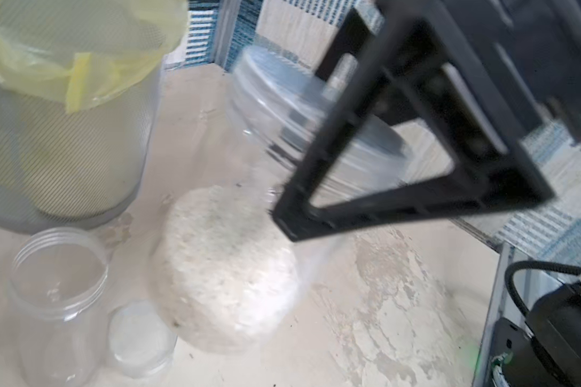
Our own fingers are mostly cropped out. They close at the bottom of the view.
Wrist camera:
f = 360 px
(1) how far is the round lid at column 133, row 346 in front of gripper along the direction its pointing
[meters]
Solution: 0.166 m more.
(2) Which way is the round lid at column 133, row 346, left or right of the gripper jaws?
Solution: Left, no doubt.
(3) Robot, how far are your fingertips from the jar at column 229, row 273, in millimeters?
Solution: Close to 68 mm.
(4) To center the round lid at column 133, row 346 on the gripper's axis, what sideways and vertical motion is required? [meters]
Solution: It's 0.099 m to the left and 0.184 m down in the gripper's frame.
